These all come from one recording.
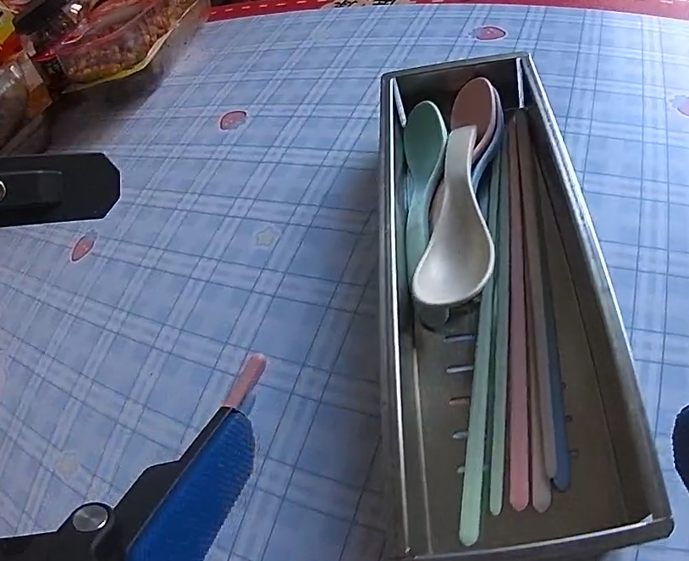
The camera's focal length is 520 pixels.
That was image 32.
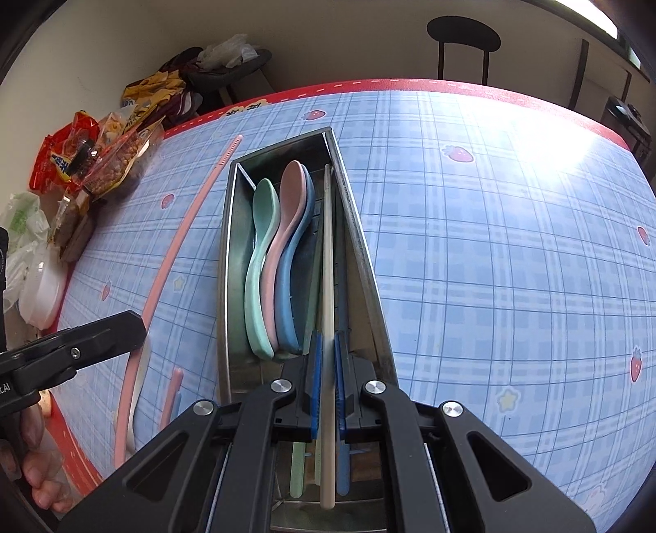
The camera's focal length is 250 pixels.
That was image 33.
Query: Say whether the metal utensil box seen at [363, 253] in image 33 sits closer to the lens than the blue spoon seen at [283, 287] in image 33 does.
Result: Yes
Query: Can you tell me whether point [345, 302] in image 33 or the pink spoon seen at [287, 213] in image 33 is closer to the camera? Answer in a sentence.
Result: Of point [345, 302] in image 33 and the pink spoon seen at [287, 213] in image 33, nearest the camera position is point [345, 302] in image 33.
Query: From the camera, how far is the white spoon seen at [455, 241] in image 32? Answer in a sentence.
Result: The z-distance from the camera to the white spoon seen at [455, 241] in image 32 is 243 mm.
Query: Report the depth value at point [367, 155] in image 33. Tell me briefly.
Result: The scene depth at point [367, 155] in image 33 is 221 mm.
